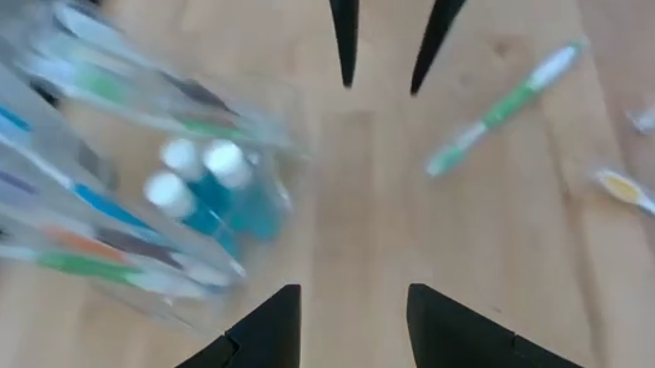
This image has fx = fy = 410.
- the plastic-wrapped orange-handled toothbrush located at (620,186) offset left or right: 0.209 m right.
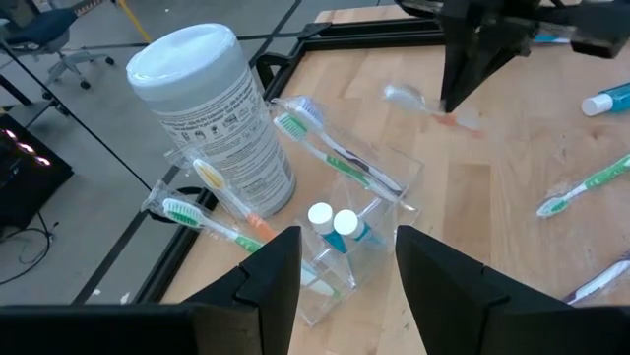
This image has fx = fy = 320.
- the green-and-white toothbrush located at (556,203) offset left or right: 0.237 m right.
